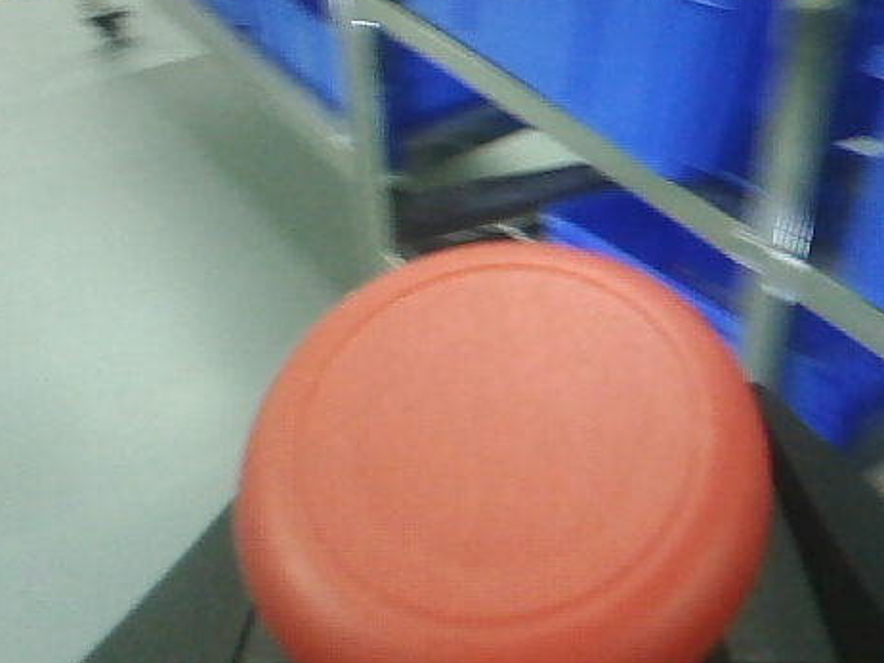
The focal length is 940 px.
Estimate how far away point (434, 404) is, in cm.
8.2
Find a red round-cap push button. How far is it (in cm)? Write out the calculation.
Pixel: (503, 470)
Edge pixels: (243, 464), (770, 464)
Span in the image = 770 − 243 = 527 px
True span ≈ 4.6 cm
Depth = focal length × true span / span in the image = 940 × 4.6 / 527 = 8.2 cm
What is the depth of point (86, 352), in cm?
161.4
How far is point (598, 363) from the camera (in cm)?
8.6
